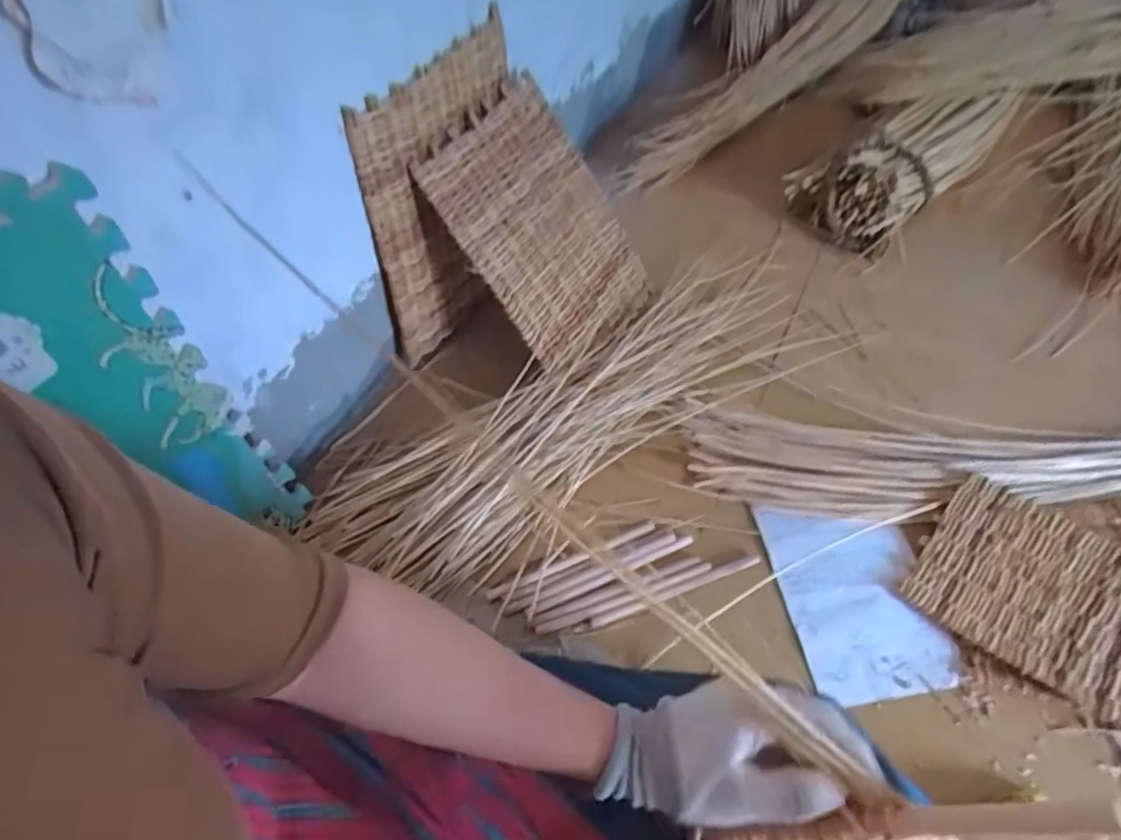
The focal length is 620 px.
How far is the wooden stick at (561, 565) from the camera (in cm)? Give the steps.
Edges: (487, 597), (654, 524)
True span ~ 27.1 cm
Span in the image = sqrt((654 - 487)**2 + (597 - 524)**2) = 182 px
Distance from the camera = focal length * true span / span in the image = 620 * 27.1 / 182 = 92.3 cm
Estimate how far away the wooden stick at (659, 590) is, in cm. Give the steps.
Edges: (544, 634), (759, 558)
True span ~ 33.3 cm
Span in the image = sqrt((759 - 544)**2 + (634 - 558)**2) = 228 px
Distance from the camera = focal length * true span / span in the image = 620 * 33.3 / 228 = 90.6 cm
